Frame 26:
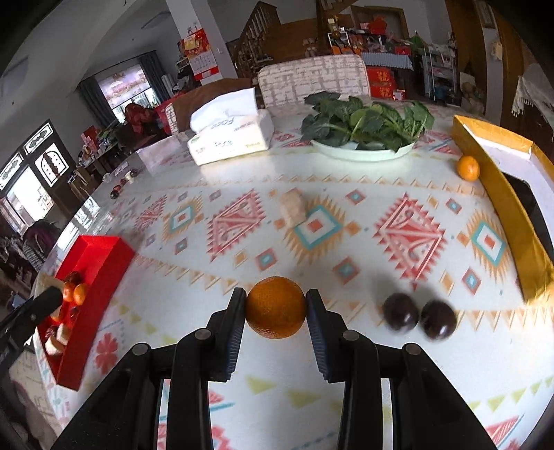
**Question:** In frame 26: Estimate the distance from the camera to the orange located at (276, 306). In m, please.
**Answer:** 0.11 m.

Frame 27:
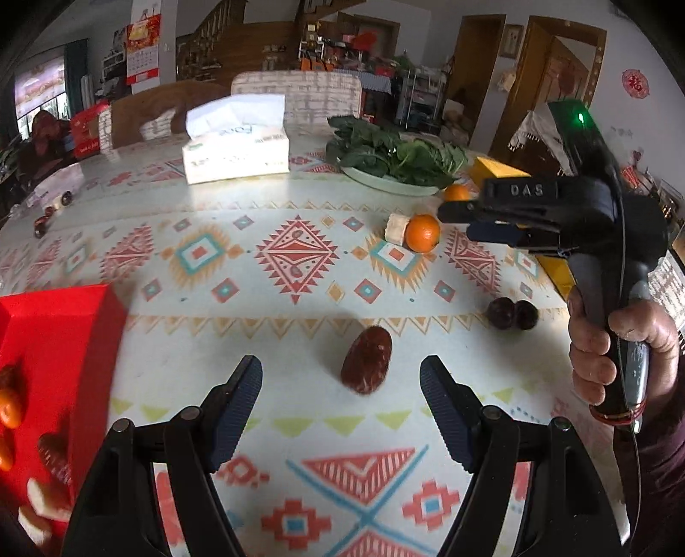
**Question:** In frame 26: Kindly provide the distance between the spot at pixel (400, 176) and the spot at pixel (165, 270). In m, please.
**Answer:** 0.29 m.

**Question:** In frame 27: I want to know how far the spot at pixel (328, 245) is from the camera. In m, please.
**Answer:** 0.24 m.

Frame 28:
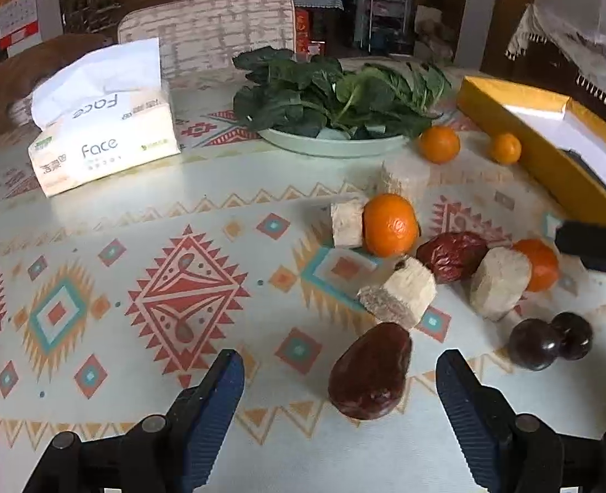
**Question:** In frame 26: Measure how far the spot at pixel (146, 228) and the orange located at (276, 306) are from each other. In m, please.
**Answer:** 0.28 m.

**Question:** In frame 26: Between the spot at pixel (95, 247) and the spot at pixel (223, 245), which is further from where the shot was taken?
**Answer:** The spot at pixel (95, 247).

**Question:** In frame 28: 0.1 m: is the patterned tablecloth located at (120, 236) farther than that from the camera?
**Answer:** Yes.

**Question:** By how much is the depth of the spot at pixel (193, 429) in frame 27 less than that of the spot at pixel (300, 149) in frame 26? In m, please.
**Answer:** 0.24 m.

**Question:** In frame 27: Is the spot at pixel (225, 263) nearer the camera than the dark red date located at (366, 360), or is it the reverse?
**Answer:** The dark red date located at (366, 360).

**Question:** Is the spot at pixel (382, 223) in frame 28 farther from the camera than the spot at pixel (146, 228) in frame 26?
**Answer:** No.

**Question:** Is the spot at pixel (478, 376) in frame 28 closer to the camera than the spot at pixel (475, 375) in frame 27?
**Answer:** Yes.

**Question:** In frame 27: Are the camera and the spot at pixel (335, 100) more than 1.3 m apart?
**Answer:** No.

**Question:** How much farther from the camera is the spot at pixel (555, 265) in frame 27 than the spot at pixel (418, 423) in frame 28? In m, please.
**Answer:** 0.12 m.

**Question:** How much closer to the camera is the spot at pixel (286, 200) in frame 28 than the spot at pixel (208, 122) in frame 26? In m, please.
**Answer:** 0.09 m.

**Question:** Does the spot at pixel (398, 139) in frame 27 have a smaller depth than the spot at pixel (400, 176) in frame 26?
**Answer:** No.

